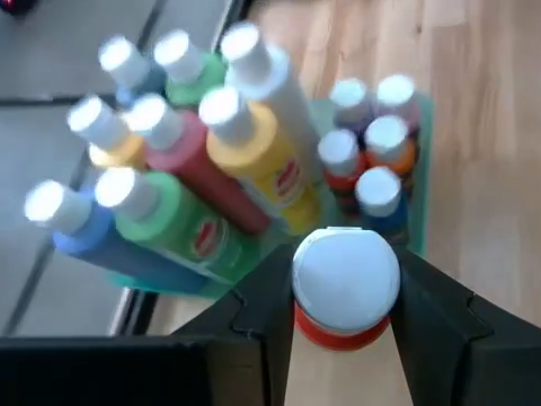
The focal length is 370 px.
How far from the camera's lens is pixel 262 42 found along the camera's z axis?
23.6 cm

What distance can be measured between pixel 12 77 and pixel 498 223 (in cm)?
287.6

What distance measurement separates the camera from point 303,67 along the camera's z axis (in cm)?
44.1

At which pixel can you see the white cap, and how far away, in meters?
(346, 276), 0.089 meters

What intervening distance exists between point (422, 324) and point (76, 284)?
171.0 cm

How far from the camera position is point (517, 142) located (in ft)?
1.011

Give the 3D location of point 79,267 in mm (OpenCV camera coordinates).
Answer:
(-781, 268, 1580)

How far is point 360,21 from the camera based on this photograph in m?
0.438

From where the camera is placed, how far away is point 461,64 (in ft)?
1.194

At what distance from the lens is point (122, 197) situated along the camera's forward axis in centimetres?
21.7

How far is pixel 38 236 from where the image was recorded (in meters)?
1.742

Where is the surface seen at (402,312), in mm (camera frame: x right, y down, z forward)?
(32, 27, 86)

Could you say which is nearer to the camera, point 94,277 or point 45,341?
point 45,341

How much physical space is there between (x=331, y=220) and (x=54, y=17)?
2939mm

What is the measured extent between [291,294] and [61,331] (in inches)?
65.97

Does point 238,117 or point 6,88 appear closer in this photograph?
point 238,117

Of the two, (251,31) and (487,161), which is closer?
(251,31)

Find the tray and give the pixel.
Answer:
(426, 132)

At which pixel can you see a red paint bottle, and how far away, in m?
[342,327], 0.087 m

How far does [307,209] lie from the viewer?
1.007ft
